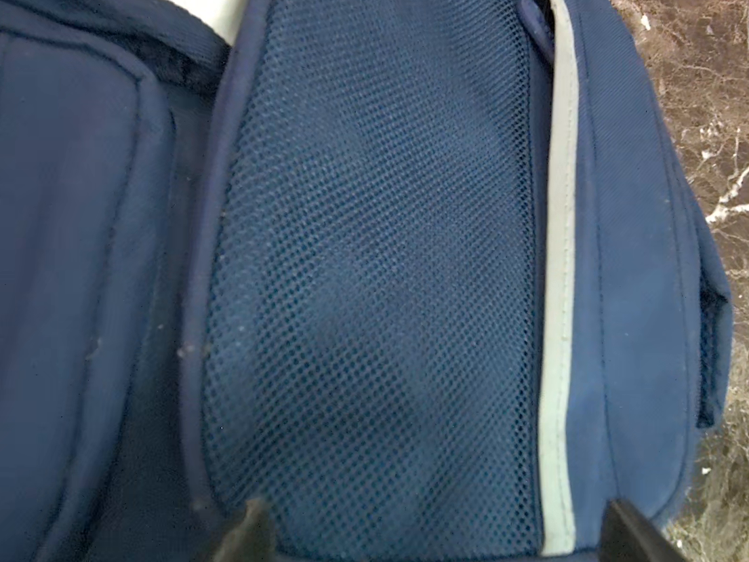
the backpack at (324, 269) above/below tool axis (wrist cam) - up 4 cm
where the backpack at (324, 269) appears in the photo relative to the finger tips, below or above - above
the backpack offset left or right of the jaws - left 3 cm
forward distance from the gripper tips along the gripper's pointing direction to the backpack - 3 cm
